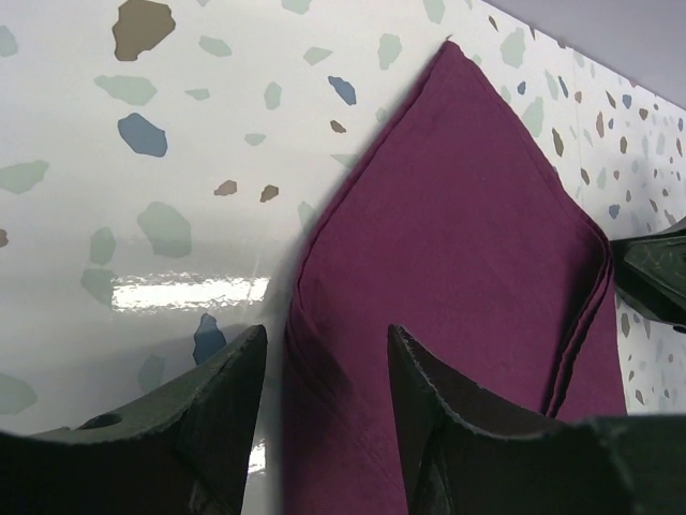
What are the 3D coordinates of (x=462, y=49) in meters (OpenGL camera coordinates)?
(0.062, 0.116, -0.228)

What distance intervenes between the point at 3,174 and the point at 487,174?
0.206 m

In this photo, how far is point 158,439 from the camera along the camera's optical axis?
6.0 centimetres

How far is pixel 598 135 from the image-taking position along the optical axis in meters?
0.313

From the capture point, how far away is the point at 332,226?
0.170 m

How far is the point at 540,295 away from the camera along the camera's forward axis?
255 millimetres

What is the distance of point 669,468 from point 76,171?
147 mm

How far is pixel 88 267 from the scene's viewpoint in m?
0.124

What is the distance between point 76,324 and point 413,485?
10.4cm

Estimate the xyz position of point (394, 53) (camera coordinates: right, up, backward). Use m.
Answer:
(0.022, 0.100, -0.199)

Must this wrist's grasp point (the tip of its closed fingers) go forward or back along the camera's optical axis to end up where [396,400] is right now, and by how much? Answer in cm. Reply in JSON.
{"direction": "back", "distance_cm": 2.7}

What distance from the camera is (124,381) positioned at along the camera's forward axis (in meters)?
0.128

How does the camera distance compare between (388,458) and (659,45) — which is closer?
(388,458)

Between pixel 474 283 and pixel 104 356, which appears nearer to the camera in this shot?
pixel 104 356

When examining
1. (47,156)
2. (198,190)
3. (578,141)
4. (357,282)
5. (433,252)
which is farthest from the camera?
(578,141)

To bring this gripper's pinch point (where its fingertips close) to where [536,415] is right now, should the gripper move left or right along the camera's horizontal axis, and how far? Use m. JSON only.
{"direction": "right", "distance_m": 0.041}

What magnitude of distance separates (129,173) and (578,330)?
0.268 meters

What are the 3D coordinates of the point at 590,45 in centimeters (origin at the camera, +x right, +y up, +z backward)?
(17.5, 15.7, -30.1)

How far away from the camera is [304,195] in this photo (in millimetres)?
167

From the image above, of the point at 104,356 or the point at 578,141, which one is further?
the point at 578,141

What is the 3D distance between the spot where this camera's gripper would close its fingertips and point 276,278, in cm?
2.8

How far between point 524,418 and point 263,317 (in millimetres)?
105

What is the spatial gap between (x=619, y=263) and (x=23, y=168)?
1.090ft

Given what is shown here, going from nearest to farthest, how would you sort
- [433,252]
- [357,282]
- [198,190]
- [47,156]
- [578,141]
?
[47,156]
[198,190]
[357,282]
[433,252]
[578,141]

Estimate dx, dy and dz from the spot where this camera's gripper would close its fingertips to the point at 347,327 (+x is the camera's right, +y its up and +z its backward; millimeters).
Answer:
(7, -3, -25)

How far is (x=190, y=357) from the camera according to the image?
0.139 meters

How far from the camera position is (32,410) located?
0.375ft
